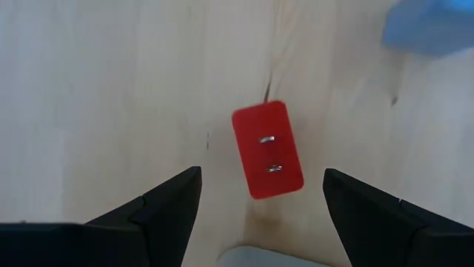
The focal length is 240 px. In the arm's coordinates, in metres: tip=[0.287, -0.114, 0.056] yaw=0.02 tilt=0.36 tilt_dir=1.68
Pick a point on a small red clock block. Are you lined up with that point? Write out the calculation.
Small red clock block: pixel (277, 147)
Where the gripper would land: (259, 172)
Error right in the picture ≈ 0.010 m
Error up in the picture ≈ 0.013 m
Picture right, in the arm's axes = (cos(yaw), sin(yaw)) = (cos(0.02), sin(0.02)) = (1.000, 0.020)
Picture up, in the arm's axes = (-sin(yaw), cos(yaw)) = (-0.020, 1.000)
Move = error right × picture right + error up × picture up = 0.010 × (1.000, 0.020) + 0.013 × (-0.020, 1.000) = (0.010, 0.013) m
Target = tip + move = (0.287, -0.114) + (0.010, 0.013) = (0.297, -0.101) m
Distance to move = √(0.010² + 0.013²) = 0.016 m
Lined up (within 0.02 m)? 0.016 < 0.02, so yes
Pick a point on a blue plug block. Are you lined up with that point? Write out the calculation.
Blue plug block: pixel (428, 24)
Where the gripper would land: (259, 172)
Error right in the picture ≈ 0.095 m
Error up in the picture ≈ 0.080 m
Picture right, in the arm's axes = (cos(yaw), sin(yaw)) = (cos(0.02), sin(0.02)) = (1.000, 0.020)
Picture up, in the arm's axes = (-sin(yaw), cos(yaw)) = (-0.020, 1.000)
Move = error right × picture right + error up × picture up = 0.095 × (1.000, 0.020) + 0.080 × (-0.020, 1.000) = (0.093, 0.082) m
Target = tip + move = (0.287, -0.114) + (0.093, 0.082) = (0.380, -0.032) m
Distance to move = √(0.093² + 0.082²) = 0.124 m
Lined up (within 0.02 m)? 0.124 ≥ 0.02, so no
